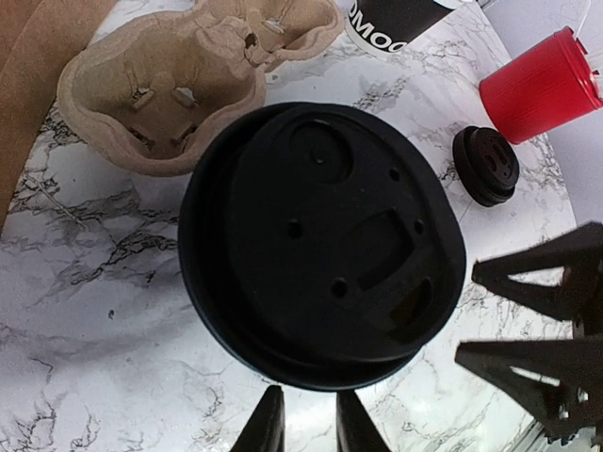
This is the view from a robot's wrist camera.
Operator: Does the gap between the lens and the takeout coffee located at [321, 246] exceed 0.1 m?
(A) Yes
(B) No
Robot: B
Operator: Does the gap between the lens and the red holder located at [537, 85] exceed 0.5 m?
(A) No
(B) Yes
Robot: A
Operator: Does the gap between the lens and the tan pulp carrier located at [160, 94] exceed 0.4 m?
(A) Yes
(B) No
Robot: B
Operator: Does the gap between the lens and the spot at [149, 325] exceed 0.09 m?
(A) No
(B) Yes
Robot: B
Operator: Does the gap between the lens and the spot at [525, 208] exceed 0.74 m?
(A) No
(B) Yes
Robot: A
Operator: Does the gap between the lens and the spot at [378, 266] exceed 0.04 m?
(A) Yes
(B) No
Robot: A
